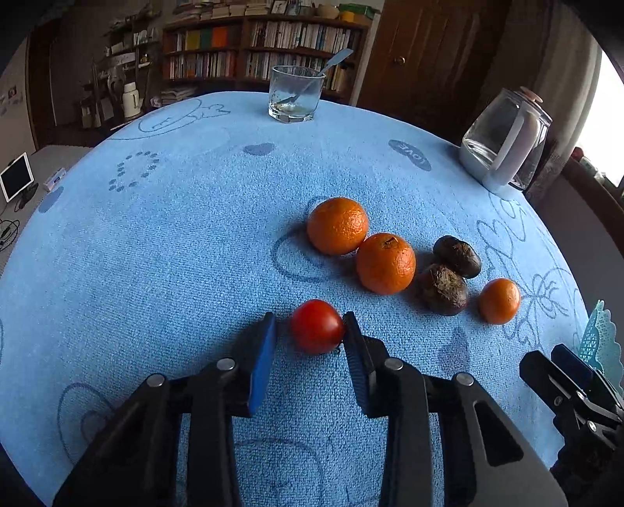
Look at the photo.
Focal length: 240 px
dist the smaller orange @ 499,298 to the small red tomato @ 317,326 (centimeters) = 14
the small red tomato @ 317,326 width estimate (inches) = 1
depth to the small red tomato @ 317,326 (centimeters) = 11
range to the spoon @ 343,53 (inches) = 8
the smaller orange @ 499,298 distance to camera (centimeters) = 13
